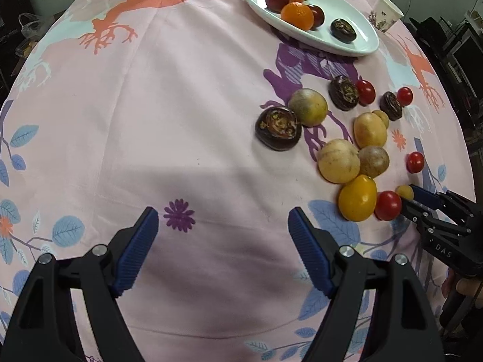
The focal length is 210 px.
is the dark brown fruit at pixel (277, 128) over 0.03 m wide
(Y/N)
Y
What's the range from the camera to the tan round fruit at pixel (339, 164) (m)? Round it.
0.16
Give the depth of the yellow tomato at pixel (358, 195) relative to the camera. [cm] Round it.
15
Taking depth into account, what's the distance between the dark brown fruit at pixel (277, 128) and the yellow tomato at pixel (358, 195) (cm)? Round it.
9
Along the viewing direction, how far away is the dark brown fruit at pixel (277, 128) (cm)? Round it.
18
